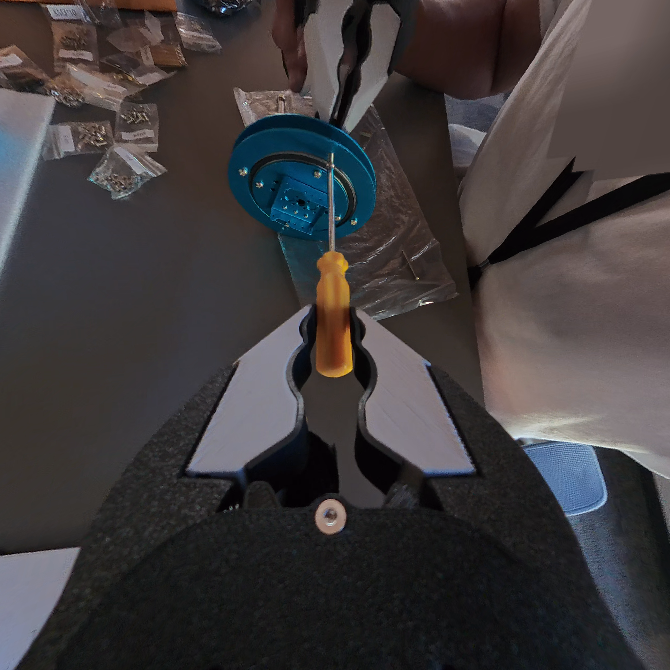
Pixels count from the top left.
From where the camera is, is the blue disc assembly at 303,185 the more distant one compared to the screwdriver at 333,319? (Y/N)

Y

What distance separates the surface at 421,550 from the camera? Answer in a sentence.

From the viewpoint of this photo, the surface at 421,550 is 47 mm away.

Compute the depth of the surface at 636,245 in camera coordinates. Answer in a sentence.

Looking through the camera, the surface at 636,245 is about 200 mm away.

Give the depth of the surface at 90,105 relative to the camera. Answer in a sentence.

The surface at 90,105 appears at a camera distance of 286 mm.

camera to the surface at 654,393 distance pls
Answer in a sentence.

From the viewpoint of this photo, the surface at 654,393 is 203 mm away.

Estimate the distance between the camera and the surface at 431,317. Answer in a sentence.

The depth of the surface at 431,317 is 300 mm.

